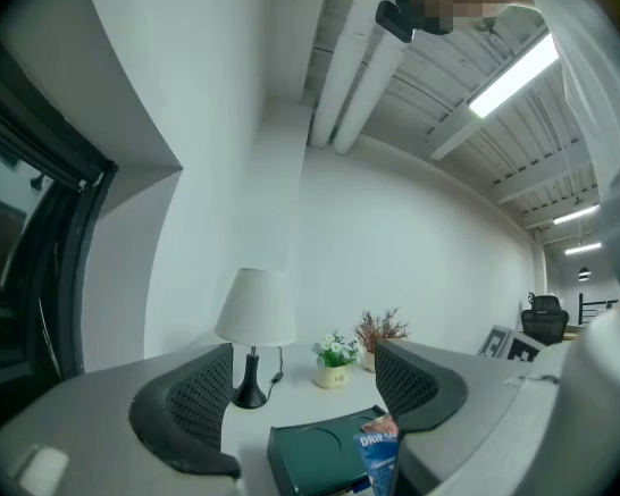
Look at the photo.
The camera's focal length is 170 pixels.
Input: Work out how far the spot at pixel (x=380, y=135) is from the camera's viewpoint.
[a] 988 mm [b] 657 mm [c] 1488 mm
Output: [c] 1488 mm
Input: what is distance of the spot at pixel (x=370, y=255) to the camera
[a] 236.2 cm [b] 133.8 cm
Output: [b] 133.8 cm
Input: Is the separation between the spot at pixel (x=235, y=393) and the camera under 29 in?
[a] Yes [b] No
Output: [a] Yes
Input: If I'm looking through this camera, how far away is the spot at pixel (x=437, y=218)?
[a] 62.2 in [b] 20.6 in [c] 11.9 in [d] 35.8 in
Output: [a] 62.2 in
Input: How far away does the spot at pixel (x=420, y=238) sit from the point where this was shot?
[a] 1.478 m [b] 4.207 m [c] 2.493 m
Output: [a] 1.478 m
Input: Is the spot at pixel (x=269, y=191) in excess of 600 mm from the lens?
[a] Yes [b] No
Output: [a] Yes
